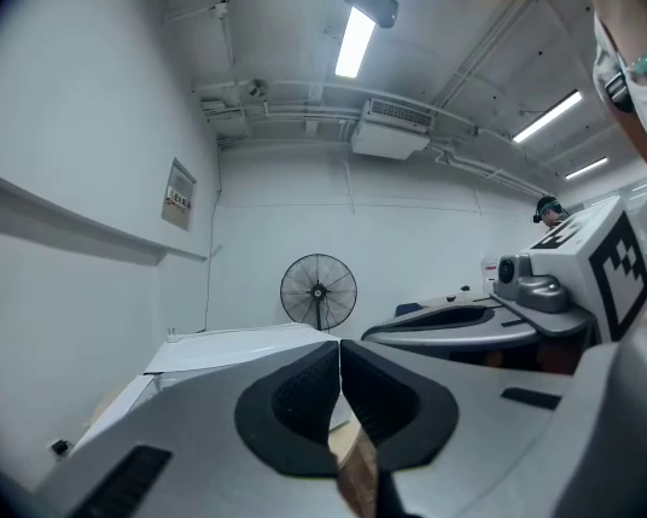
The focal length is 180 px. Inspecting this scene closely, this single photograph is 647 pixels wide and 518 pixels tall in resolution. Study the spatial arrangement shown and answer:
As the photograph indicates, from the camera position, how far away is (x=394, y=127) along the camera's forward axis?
1.757 meters

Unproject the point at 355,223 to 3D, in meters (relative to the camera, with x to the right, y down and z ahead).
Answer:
(0.395, -0.434, 2.210)

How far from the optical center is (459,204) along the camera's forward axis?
2.499 metres

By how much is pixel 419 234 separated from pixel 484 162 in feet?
6.298

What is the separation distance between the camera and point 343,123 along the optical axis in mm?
1954

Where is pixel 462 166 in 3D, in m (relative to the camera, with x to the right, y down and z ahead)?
(2.142, -1.424, 2.171)

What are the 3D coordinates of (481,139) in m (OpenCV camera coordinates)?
(2.648, -2.006, 2.095)

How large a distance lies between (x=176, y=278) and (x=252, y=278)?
2.543 feet

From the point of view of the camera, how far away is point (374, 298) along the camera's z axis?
6.920 feet

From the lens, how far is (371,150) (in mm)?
2141

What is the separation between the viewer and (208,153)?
1.726m

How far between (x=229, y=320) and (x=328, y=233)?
149.2cm

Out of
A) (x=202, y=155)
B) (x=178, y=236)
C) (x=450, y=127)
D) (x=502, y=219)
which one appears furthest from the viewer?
(x=502, y=219)

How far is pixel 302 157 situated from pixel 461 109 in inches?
98.20

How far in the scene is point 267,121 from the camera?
1.797 meters

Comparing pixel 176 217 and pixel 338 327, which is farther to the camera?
pixel 338 327

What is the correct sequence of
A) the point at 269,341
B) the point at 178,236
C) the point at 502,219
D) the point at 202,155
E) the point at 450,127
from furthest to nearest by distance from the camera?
the point at 502,219, the point at 450,127, the point at 202,155, the point at 178,236, the point at 269,341

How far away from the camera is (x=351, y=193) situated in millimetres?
2258

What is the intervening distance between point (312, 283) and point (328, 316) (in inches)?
15.29

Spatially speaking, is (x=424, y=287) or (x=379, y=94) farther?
(x=424, y=287)

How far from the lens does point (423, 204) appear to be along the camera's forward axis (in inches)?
93.95

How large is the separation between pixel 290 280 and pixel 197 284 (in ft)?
3.154
